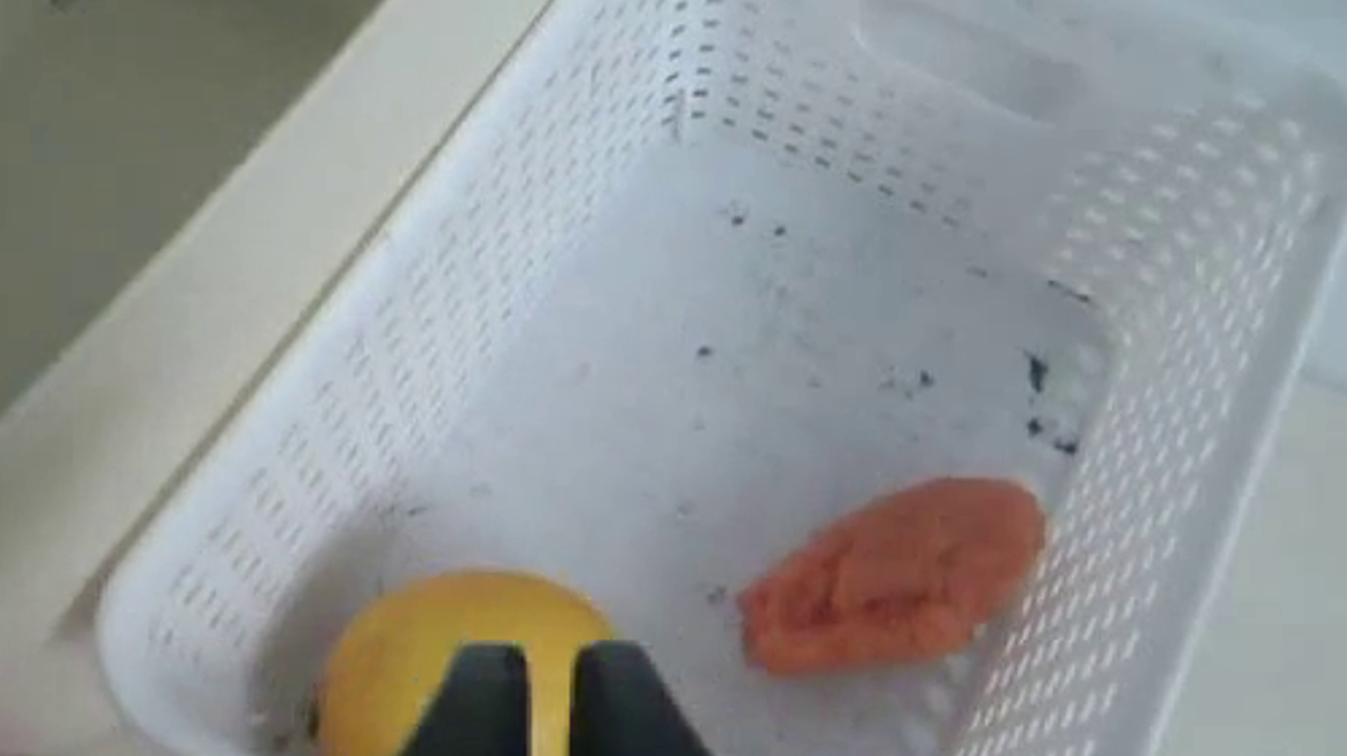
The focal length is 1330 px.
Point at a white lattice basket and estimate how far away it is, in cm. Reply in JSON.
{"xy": [471, 314], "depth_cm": 28.1}
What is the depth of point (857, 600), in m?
0.26
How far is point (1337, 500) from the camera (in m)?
0.31
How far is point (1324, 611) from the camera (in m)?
0.29
